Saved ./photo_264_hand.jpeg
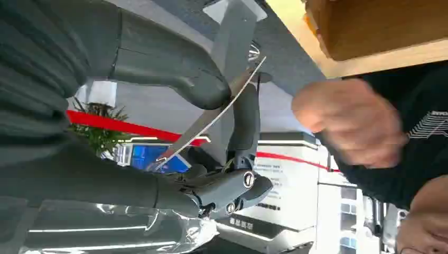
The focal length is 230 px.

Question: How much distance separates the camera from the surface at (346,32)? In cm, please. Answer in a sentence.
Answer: The depth is 20.4 cm.

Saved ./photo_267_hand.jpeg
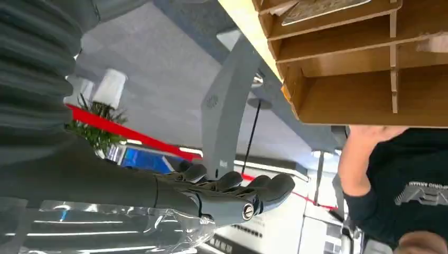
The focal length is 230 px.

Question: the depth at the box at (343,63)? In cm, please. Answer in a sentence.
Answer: The camera is 24.9 cm from the box at (343,63).

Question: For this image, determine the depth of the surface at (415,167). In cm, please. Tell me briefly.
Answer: Around 69.0 cm.

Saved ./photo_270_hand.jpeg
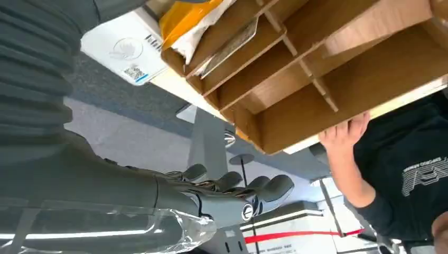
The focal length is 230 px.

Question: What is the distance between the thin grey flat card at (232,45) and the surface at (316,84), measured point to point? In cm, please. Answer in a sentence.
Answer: It comes to 9.0 cm.

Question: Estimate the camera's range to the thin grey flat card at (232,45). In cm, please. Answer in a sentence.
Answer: The depth is 18.3 cm.

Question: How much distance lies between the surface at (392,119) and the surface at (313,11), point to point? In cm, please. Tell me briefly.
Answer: Roughly 72.5 cm in a straight line.

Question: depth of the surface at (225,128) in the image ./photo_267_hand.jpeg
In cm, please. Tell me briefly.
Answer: Close to 128.9 cm.

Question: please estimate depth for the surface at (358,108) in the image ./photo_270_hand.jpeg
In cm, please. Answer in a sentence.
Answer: It's roughly 22.1 cm from the lens.

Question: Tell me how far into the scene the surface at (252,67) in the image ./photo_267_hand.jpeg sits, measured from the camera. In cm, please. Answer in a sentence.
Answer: The surface at (252,67) in the image ./photo_267_hand.jpeg sits about 145.2 cm away.

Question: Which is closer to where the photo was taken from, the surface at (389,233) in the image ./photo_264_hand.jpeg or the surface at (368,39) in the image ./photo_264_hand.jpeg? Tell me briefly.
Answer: the surface at (368,39) in the image ./photo_264_hand.jpeg

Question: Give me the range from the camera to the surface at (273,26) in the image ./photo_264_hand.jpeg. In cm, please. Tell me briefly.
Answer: About 154.8 cm from the camera.

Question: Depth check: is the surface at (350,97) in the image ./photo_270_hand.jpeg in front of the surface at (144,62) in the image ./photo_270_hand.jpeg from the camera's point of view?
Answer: yep

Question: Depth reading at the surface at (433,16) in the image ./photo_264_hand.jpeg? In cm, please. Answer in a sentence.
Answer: I'd say 16.2 cm.

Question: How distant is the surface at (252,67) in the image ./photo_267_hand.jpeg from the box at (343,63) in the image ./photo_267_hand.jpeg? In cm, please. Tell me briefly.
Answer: Around 124.5 cm.

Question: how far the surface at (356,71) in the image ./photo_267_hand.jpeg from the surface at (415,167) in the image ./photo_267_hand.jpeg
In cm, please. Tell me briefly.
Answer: approx 64.6 cm

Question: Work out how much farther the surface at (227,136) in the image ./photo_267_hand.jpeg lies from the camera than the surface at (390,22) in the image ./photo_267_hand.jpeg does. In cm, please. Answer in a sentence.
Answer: I'd say 114.0 cm.

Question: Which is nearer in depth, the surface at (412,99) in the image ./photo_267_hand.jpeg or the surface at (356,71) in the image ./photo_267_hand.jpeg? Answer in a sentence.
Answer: The closer one is the surface at (412,99) in the image ./photo_267_hand.jpeg.

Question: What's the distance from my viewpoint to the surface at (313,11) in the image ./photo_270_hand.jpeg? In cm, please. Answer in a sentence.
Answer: Its depth is about 20.2 cm.

